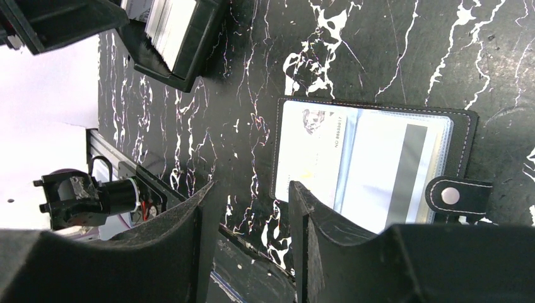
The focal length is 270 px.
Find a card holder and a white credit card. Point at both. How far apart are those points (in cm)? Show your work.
Card holder: at (455, 121), depth ≈ 17.3 cm
White credit card: at (313, 125), depth ≈ 23.6 cm
Gap in the image plane ≈ 8.1 cm
Depth gap = 23.6 - 17.3 = 6.3 cm
Total distance = √(gap in the image plane² + depth gap²) = √(8.1² + 6.3²) = 10.3 cm
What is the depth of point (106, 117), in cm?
62.2
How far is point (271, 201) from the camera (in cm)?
29.1
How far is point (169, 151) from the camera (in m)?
0.43
